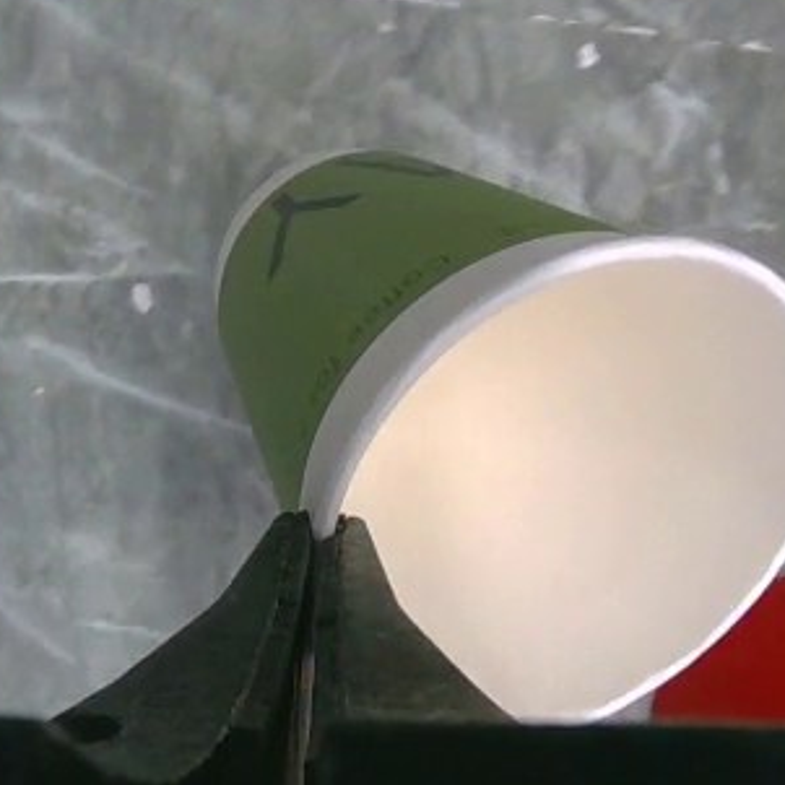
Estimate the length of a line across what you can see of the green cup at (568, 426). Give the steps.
Physical size ≈ 12.8 cm
Opposite edges: (289, 171), (755, 597)
Size in the image = sqrt((755 - 289)^2 + (597 - 171)^2) = 631 px
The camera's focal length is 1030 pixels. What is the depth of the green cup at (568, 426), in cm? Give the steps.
Distance from the camera = focal length * physical size / size in the image = 1030 * 12.8 / 631 = 20.9 cm
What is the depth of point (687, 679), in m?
0.399
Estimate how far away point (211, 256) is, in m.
0.280
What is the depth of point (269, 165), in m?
0.275
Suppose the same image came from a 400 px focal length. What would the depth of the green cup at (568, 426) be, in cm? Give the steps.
Distance from the camera = focal length * physical size / size in the image = 400 * 12.8 / 631 = 8.1 cm
